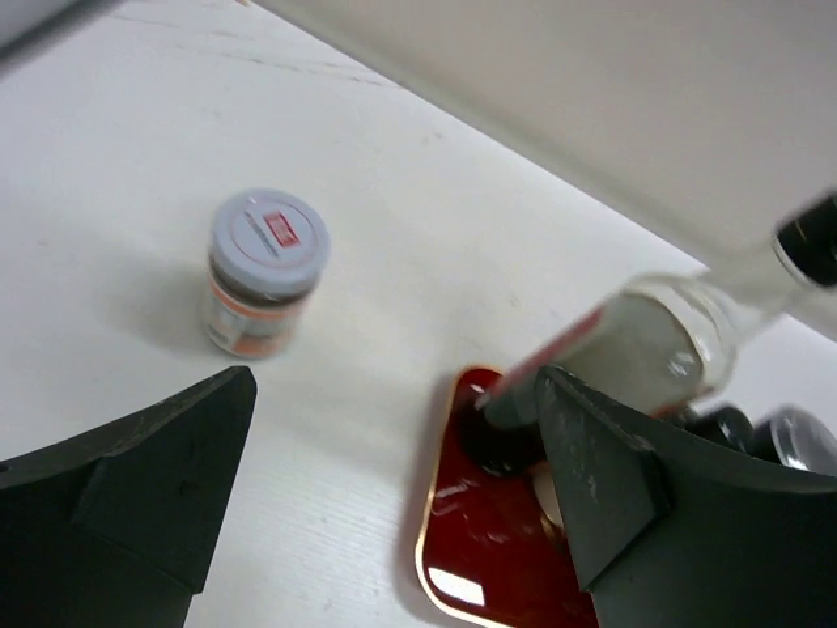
Out of the small black cap at pixel [806, 236] and the short jar at pixel [268, 249], the one further from the camera is the short jar.
Lengthwise, the short jar at pixel [268, 249] comes in at around 10.3 centimetres.
Width-wise, the short jar at pixel [268, 249] comes in at 5.5 centimetres.
